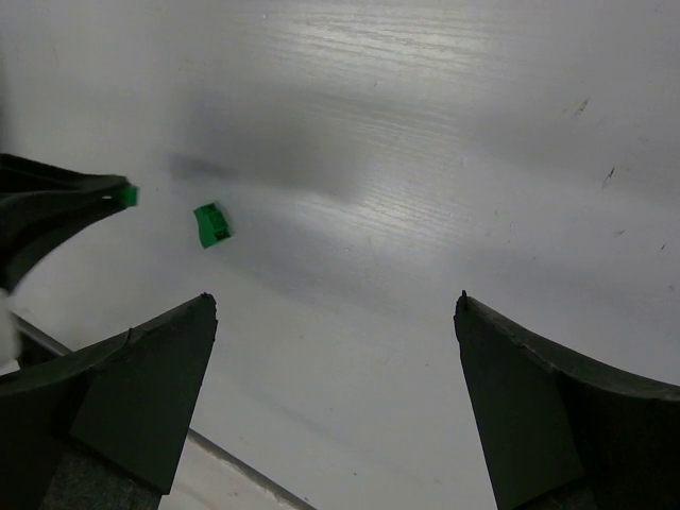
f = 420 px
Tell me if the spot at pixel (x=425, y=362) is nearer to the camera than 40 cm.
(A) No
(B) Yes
B
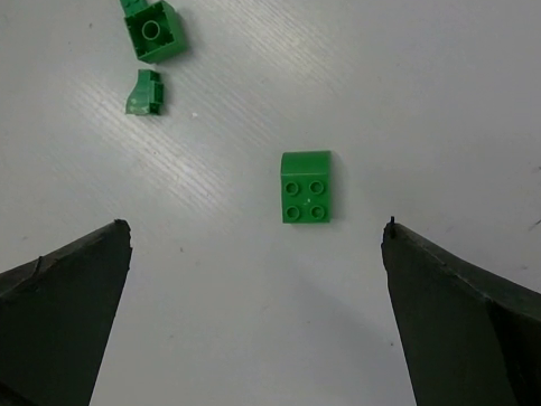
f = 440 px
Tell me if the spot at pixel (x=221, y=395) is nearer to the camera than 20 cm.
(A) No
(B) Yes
A
